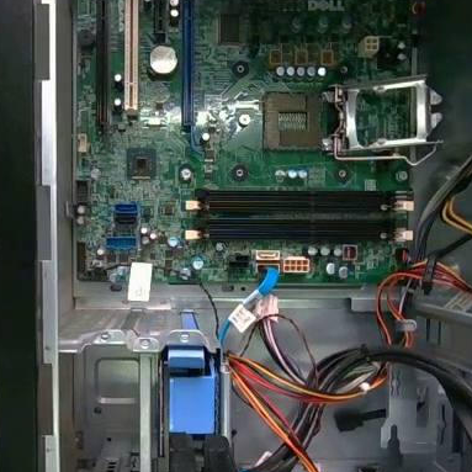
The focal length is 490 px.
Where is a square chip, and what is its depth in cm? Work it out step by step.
Location: (291, 115)
Opposite edges: (264, 122), (319, 122)
Size in the image = 319 - 264 = 55 px
True size ~ 4.0 cm
Depth = focal length * true size / size in the image = 490 * 4.0 / 55 = 35.6 cm
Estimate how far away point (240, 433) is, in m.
0.377
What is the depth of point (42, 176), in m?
0.205
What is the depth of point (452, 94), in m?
0.313
